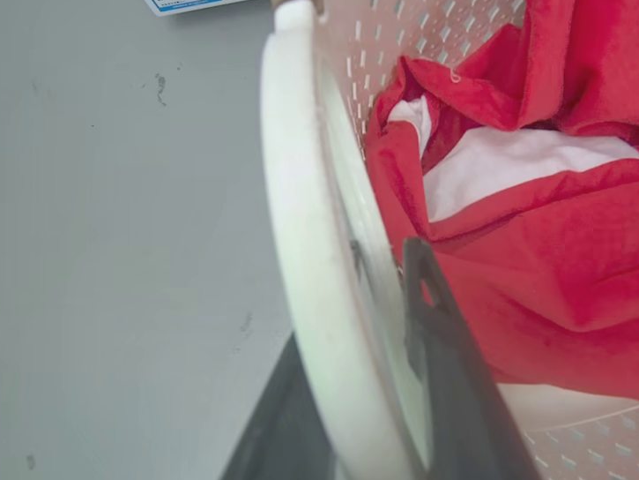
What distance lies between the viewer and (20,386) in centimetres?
50.7

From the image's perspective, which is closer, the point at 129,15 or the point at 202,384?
the point at 202,384

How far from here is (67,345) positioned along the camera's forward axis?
0.51 metres

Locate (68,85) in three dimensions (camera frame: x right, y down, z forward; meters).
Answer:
(-0.298, -0.187, 0.558)

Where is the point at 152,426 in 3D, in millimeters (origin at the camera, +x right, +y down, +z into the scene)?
(-168, 190, 477)

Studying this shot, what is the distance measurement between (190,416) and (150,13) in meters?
0.47

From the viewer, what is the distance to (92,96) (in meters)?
0.55

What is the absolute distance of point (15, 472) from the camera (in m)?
0.49

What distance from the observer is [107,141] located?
0.54m

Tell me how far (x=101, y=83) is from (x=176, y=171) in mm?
151

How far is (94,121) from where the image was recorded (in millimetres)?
545

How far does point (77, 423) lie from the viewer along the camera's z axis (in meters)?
0.49

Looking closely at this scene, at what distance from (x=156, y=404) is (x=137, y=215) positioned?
8.01 inches

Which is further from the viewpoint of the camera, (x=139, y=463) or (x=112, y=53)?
(x=112, y=53)

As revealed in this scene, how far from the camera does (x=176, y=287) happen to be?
0.50 meters

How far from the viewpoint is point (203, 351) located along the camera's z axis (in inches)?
18.94

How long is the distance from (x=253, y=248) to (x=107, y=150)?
8.25 inches

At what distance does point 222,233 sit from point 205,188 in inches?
2.21

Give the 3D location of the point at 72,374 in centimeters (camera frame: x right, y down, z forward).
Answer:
(-25.7, 14.1, 50.0)

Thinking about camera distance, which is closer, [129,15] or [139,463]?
[139,463]

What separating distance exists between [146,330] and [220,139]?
0.22m
